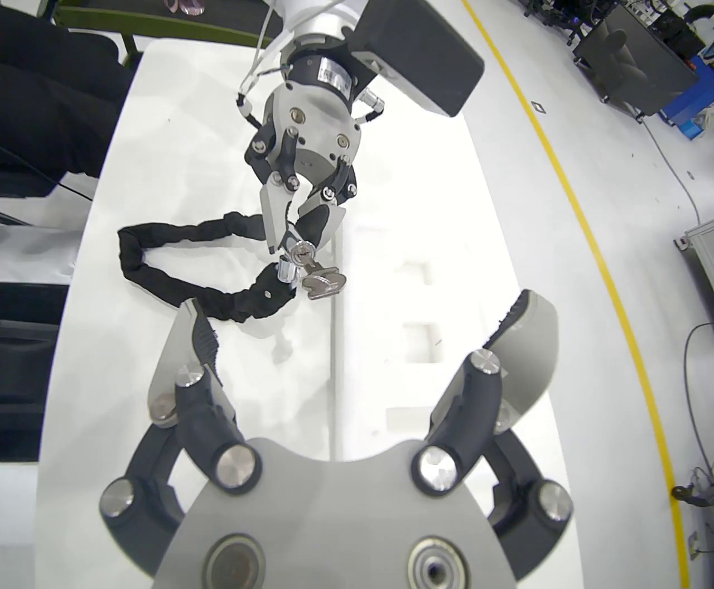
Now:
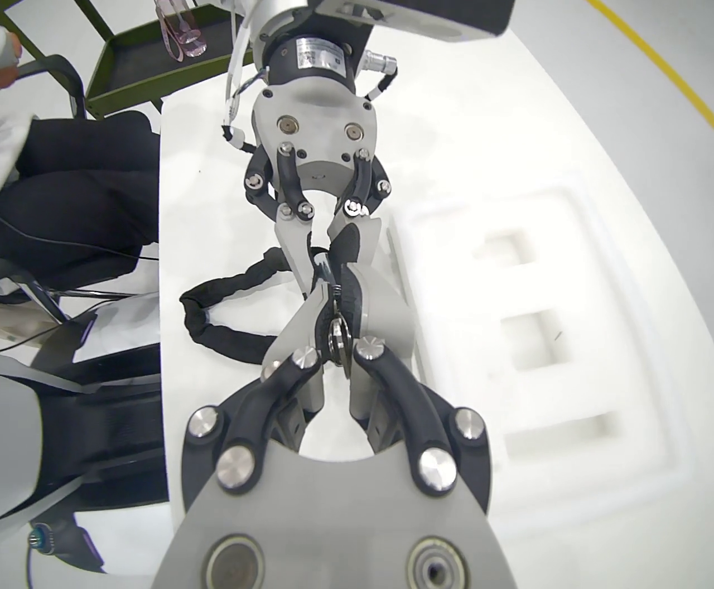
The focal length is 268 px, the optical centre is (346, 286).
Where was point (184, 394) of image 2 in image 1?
[87, 330]
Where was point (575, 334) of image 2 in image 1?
[450, 344]
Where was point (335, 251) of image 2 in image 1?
[304, 223]
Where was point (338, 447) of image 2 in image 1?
[244, 405]
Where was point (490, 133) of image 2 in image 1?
[428, 186]
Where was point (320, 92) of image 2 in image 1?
[326, 103]
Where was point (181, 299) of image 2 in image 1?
[119, 232]
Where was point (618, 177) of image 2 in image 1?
[503, 247]
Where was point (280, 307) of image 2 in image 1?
[224, 267]
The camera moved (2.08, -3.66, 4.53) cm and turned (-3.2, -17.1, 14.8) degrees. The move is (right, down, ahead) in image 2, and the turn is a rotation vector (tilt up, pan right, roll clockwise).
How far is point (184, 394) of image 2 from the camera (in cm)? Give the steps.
Same point in image 1: (87, 330)
Lens distortion: too large to triangulate
Depth by eye ≈ 30.0 cm
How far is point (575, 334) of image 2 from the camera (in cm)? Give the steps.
Same point in image 1: (450, 344)
Lens distortion: too large to triangulate
Depth by eye ≈ 23.2 cm
